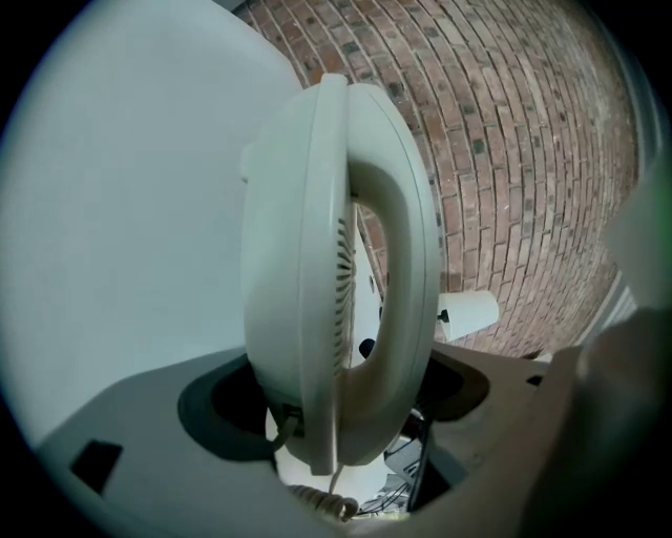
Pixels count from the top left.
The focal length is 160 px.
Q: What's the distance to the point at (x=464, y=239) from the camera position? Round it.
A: 42 centimeters
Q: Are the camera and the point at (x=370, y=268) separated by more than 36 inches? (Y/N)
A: N
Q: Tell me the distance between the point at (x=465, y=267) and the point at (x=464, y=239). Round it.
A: 11 centimeters
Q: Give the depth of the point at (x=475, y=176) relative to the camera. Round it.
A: 32 centimeters
